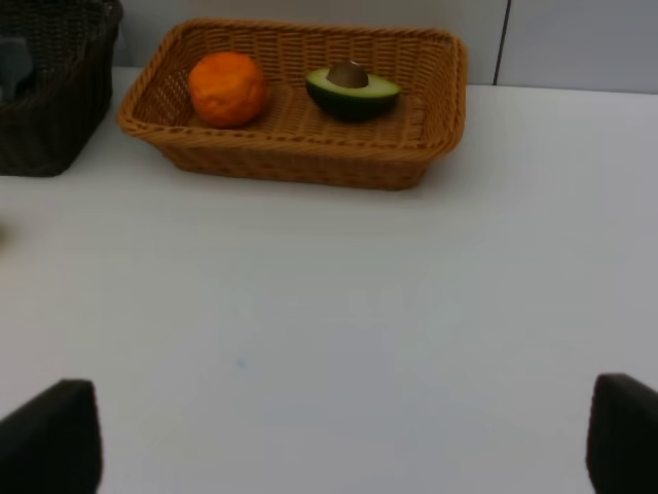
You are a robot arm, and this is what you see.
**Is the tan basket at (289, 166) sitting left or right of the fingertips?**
left

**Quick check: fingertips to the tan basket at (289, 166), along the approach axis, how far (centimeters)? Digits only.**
42.5

